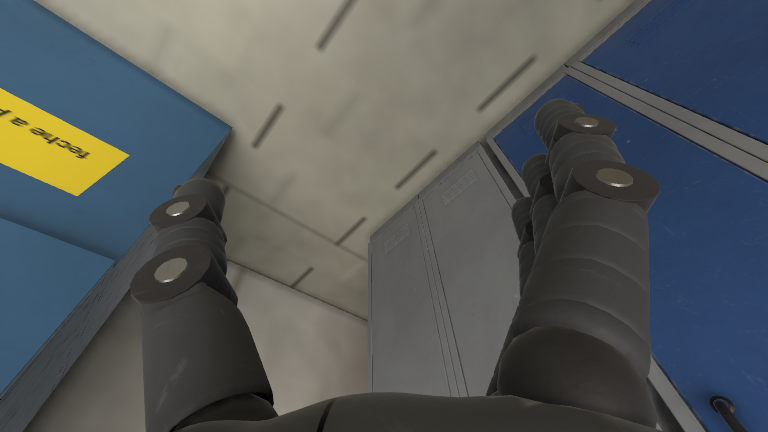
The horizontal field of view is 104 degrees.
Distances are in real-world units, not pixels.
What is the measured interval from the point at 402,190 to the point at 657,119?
75.9 centimetres

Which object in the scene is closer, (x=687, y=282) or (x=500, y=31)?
(x=687, y=282)

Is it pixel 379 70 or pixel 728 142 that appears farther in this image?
pixel 379 70

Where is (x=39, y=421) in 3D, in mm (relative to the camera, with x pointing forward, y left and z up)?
(766, 871, -519)

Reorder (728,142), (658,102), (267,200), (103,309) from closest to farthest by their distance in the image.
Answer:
(728,142) < (658,102) < (103,309) < (267,200)

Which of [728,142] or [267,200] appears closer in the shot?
[728,142]

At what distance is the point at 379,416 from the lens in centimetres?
3.5

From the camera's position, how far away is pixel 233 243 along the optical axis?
4.374 ft

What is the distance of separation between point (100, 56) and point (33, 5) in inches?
6.69

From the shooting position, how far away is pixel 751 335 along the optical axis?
37.3 centimetres

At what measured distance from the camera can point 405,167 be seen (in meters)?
1.12

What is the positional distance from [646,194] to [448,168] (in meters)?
1.08

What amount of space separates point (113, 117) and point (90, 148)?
12.8cm

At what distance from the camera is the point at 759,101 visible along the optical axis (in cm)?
48.6

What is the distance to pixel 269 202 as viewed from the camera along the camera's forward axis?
1201mm

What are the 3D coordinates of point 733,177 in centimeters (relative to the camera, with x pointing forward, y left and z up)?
(46.3, -53.3, 5.9)

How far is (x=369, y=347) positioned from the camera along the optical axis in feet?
3.06

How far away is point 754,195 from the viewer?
0.43m

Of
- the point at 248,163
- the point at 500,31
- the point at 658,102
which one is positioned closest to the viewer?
the point at 658,102

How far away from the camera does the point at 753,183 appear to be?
17.39 inches

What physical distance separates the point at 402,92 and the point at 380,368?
82.5 cm

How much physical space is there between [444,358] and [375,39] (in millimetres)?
860

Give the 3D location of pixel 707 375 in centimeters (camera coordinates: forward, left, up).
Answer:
(38.4, -40.9, -20.2)
